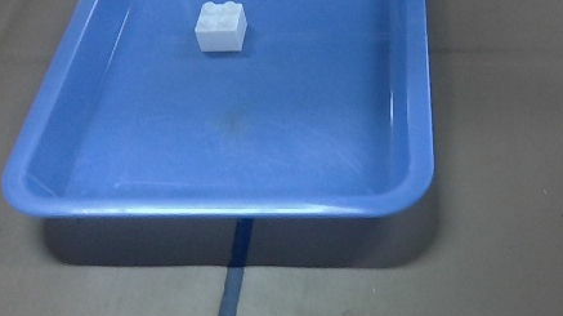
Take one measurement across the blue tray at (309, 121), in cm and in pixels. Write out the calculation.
Physical span ~ 26.4 cm
Edges: (48, 72), (428, 72)
Span in pixels = 428 - 48 = 380 px
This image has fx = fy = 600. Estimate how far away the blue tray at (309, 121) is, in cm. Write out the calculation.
Distance from the camera = focal length * physical span / span in pixels = 600 * 26.4 / 380 = 41.7 cm
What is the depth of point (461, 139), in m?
0.395
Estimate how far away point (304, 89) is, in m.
0.433
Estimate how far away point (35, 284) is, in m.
0.357
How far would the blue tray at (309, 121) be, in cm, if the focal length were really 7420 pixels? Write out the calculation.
Distance from the camera = focal length * physical span / span in pixels = 7420 * 26.4 / 380 = 515.5 cm
